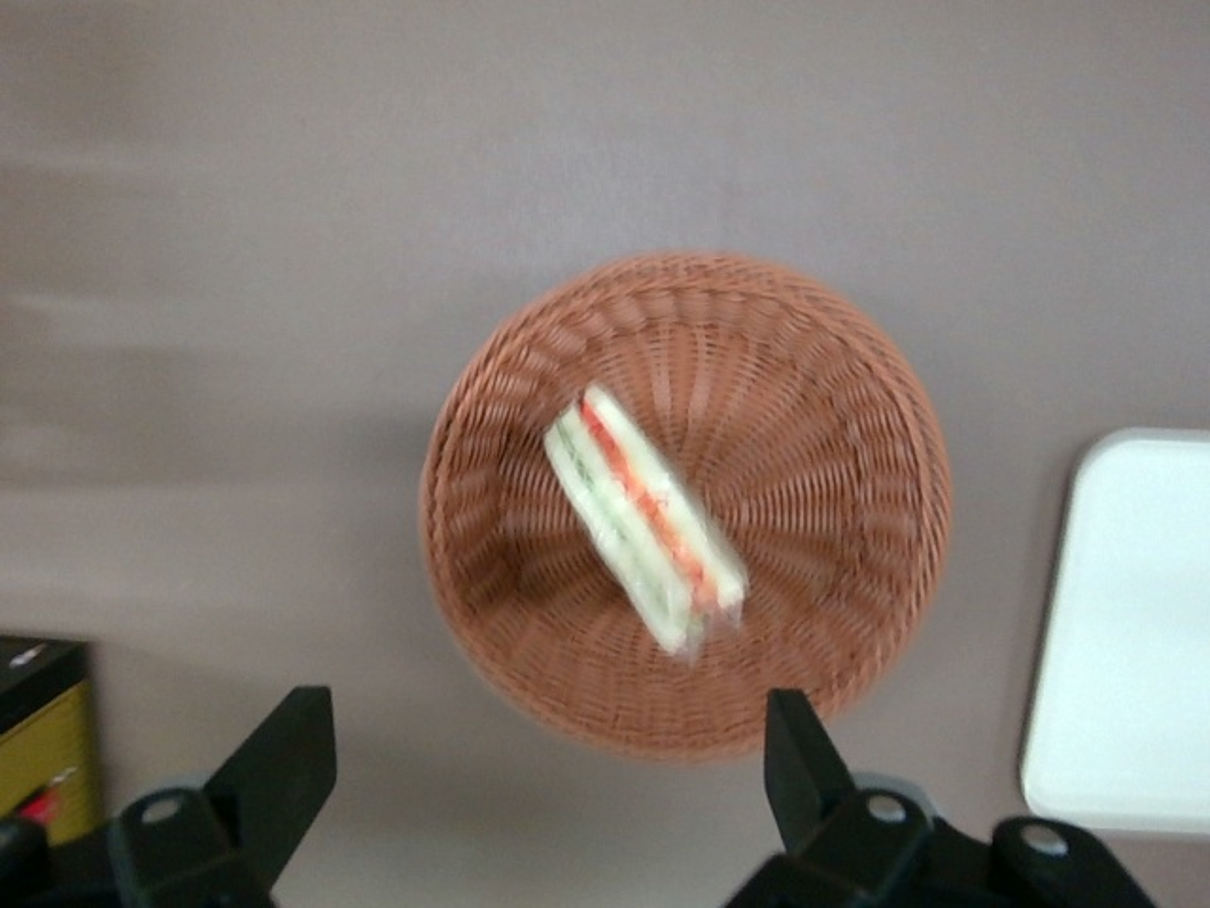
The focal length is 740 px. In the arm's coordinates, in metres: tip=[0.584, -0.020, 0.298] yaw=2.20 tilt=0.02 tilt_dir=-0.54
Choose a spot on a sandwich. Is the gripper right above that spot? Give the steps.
Sandwich: pixel (643, 523)
Going straight down, the gripper lands at: (594, 487)
Error right in the image ≈ 0.025 m
Error up in the image ≈ -0.013 m
Image right, in the arm's axes = (cos(yaw), sin(yaw)) = (cos(2.20), sin(2.20)) = (-0.589, 0.808)
Image up, in the arm's axes = (-sin(yaw), cos(yaw)) = (-0.808, -0.589)
Move = error right × image right + error up × image up = 0.025 × (-0.589, 0.808) + (-0.013) × (-0.808, -0.589) = (-0.004, 0.028) m
Target = tip + move = (0.584, -0.020) + (-0.004, 0.028) = (0.580, 0.008) m
Distance to move = √((-0.004)² + 0.028²) = 0.028 m
Lined up (within 0.02 m)? 0.028 ≥ 0.02, so no
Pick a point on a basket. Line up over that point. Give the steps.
Basket: pixel (832, 434)
Going straight down, the gripper lands at: (594, 487)
Error right in the image ≈ 0.140 m
Error up in the image ≈ 0.019 m
Image right, in the arm's axes = (cos(yaw), sin(yaw)) = (cos(2.20), sin(2.20)) = (-0.589, 0.808)
Image up, in the arm's axes = (-sin(yaw), cos(yaw)) = (-0.808, -0.589)
Move = error right × image right + error up × image up = 0.140 × (-0.589, 0.808) + 0.019 × (-0.808, -0.589) = (-0.098, 0.102) m
Target = tip + move = (0.584, -0.020) + (-0.098, 0.102) = (0.486, 0.082) m
Distance to move = √((-0.098)² + 0.102²) = 0.141 m
Lined up before the move (within 0.02 m)? 0.141 ≥ 0.02, so no
